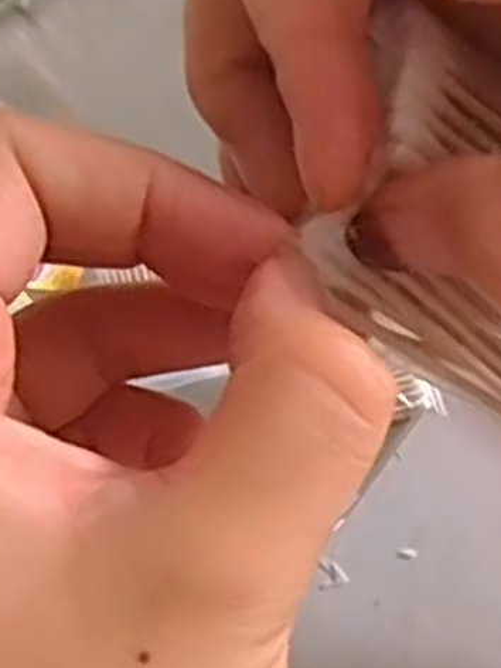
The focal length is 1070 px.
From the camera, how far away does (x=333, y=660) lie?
989 mm

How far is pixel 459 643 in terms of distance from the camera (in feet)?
3.32

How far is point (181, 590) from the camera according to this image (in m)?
0.12

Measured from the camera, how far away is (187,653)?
0.408ft

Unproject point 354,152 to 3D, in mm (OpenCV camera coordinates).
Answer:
(15, -26, 154)

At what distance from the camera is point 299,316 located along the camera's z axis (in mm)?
142

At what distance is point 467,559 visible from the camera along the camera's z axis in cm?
102.7

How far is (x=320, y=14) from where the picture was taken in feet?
0.48

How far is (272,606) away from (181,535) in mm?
15

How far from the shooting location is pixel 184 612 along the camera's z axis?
125 millimetres

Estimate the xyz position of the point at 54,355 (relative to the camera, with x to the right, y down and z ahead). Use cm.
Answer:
(-3.2, 0.3, 17.4)

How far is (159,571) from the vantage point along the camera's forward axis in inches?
4.91

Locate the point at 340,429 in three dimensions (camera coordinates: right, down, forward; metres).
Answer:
(0.011, 0.012, 0.134)
